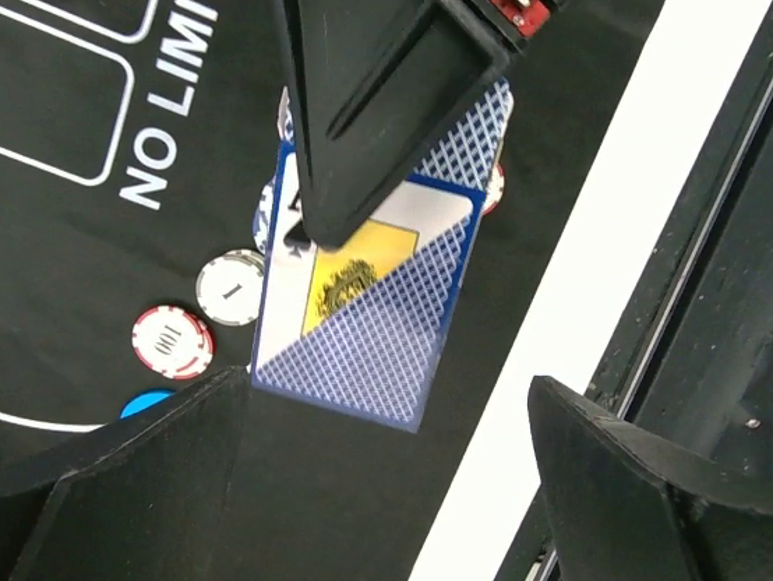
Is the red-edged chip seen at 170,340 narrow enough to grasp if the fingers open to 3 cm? No
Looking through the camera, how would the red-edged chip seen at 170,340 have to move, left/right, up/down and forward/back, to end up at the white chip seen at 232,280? Right by 3.8 cm, up by 3.4 cm, back by 0.9 cm
